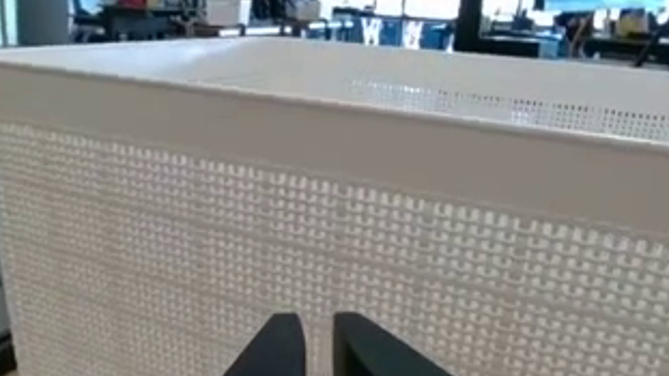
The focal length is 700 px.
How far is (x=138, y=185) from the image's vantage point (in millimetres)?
246

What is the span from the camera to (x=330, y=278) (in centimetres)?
23.3

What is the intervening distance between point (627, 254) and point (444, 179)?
0.173ft

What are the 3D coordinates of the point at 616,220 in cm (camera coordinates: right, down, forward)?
(7.5, 0.9, 19.9)

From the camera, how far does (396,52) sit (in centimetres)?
47.4

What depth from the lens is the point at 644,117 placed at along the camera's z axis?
1.389 feet

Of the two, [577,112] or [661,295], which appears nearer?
[661,295]

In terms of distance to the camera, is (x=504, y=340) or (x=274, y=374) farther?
(x=504, y=340)

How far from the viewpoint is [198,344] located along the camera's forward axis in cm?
25.9

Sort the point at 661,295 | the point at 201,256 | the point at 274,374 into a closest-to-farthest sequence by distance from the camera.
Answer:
the point at 274,374 < the point at 661,295 < the point at 201,256

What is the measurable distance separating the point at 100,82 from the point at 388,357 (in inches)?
7.18

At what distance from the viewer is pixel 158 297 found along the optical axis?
0.259 meters

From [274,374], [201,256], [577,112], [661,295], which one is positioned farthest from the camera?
[577,112]

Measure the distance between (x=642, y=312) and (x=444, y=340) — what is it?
57mm

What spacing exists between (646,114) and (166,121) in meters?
0.301

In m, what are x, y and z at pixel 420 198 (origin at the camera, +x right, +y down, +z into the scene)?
(0.025, 0.003, 0.215)

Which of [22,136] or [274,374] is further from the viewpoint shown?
[22,136]

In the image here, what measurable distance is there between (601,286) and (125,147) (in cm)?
15.9

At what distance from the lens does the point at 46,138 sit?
25.1 cm

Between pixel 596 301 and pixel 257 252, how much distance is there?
0.106m

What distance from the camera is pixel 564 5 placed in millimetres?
1100

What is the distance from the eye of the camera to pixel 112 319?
269 mm

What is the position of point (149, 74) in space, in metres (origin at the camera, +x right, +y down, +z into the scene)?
(-0.106, -0.065, 0.391)
